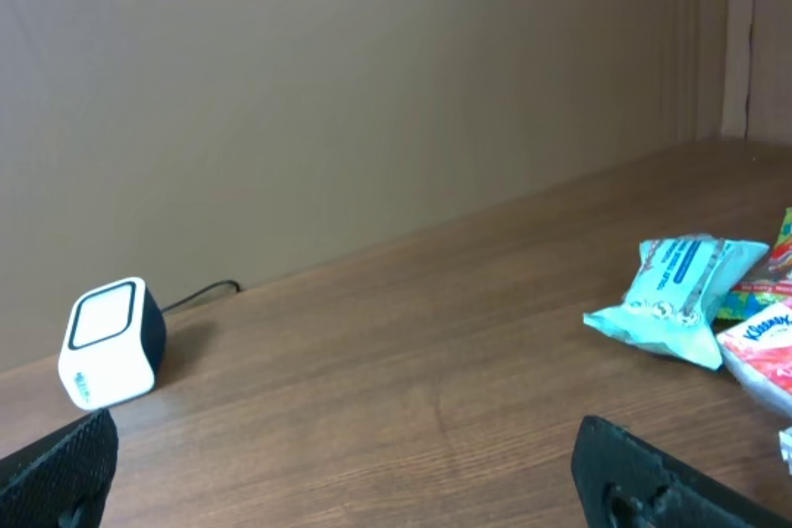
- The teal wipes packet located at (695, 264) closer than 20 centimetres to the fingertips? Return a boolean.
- False
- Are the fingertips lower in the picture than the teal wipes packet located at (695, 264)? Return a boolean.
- True
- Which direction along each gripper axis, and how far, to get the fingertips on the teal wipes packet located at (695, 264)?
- Right: 24.4 centimetres, down: 6.7 centimetres and forward: 23.0 centimetres
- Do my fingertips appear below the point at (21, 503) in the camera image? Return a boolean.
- False
